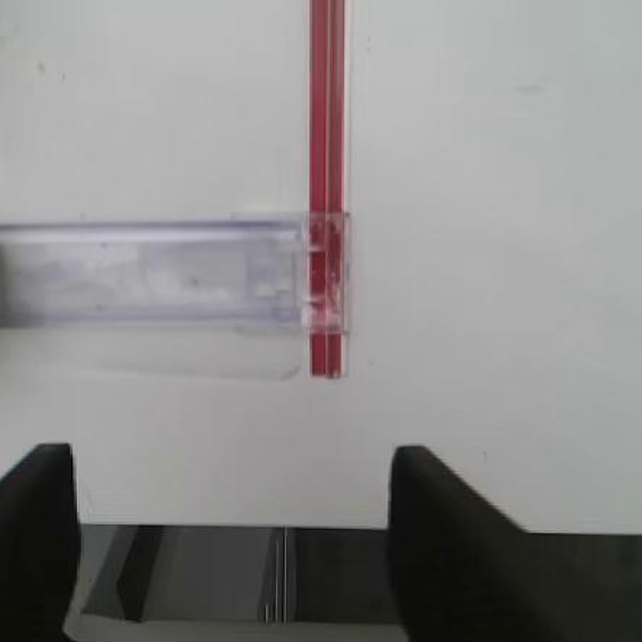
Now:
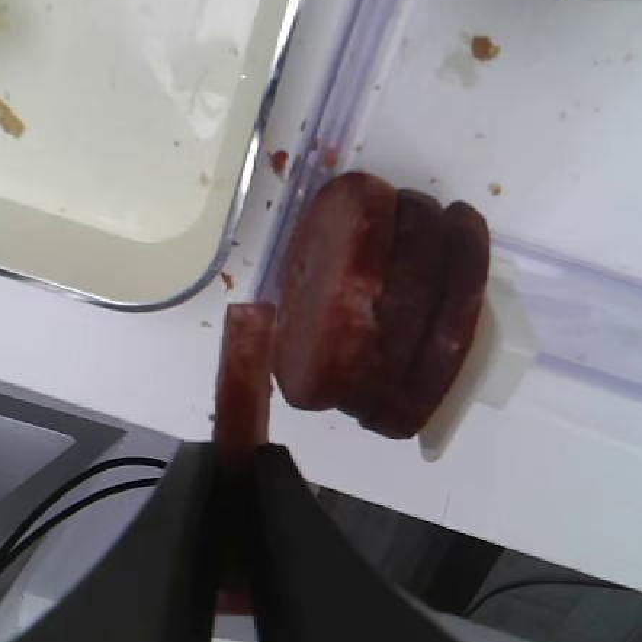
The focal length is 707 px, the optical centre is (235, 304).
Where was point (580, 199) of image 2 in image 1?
[18, 175]
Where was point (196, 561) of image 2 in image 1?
on the gripper
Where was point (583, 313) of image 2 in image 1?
[78, 268]
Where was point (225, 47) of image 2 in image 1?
out of view
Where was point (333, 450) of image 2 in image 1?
out of view
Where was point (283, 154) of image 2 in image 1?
out of view
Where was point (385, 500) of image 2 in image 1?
hidden
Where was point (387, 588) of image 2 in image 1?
on the gripper
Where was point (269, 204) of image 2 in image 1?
out of view
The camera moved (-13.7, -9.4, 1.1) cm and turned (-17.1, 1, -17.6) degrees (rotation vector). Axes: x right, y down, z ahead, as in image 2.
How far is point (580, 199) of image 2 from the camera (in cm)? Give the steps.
In image 1: (18, 175)
Lens distortion: small
Without the rotation = (18, 175) rotated by (17.1, -1, 17.6) degrees = (67, -134)
Shift in x = 67 − 580 = -513 px
Pixels from centre = 67 − 235 = -168 px
Depth = (focal length × move right − pixels from centre × move ahead) ÷ shift = (707 × (-13.7) − (-168) × 1.1) ÷ (-513) = (-9685.9 − (-184.8)) ÷ (-513) = -9501.1 ÷ (-513) = 18.5 cm
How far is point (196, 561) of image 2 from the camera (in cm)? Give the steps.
In image 1: it moves with the camera, so can't triangulate
Depth by eye ≈ 8.5 cm
